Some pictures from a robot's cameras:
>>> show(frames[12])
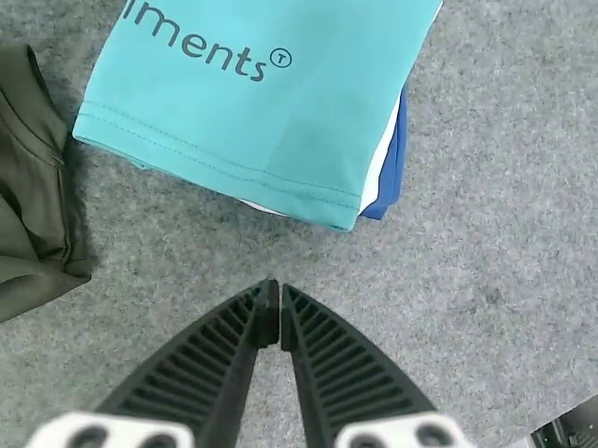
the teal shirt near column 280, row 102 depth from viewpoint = 0.213 metres
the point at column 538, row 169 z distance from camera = 0.325 metres
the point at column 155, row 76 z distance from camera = 0.204 metres
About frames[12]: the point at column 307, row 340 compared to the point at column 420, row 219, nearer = the point at column 307, row 340
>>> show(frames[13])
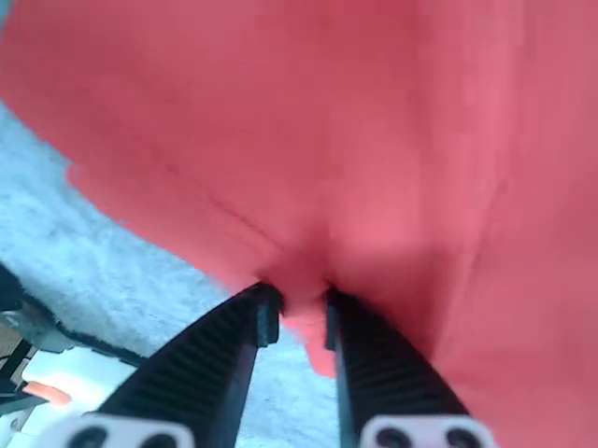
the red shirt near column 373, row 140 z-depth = 0.087 metres
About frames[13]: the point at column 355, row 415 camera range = 0.081 metres
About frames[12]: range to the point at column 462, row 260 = 0.300 metres
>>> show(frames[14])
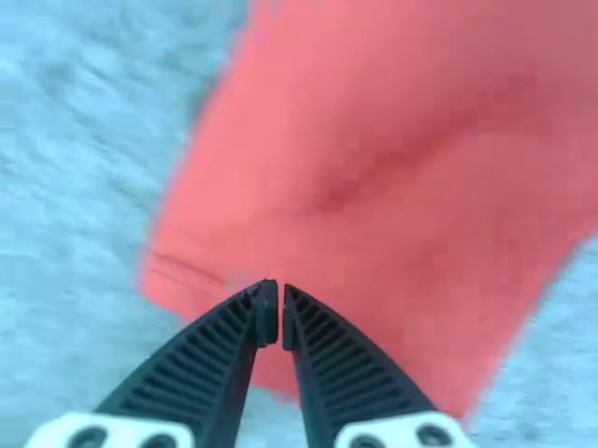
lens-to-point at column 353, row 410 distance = 0.083 metres
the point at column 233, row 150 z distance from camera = 0.213 metres
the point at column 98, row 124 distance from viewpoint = 0.208 metres
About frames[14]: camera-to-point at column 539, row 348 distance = 0.264 metres
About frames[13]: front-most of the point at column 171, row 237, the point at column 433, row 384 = the point at column 433, row 384
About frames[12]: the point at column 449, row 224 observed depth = 0.300 metres
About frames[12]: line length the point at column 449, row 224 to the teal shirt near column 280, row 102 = 0.157 metres
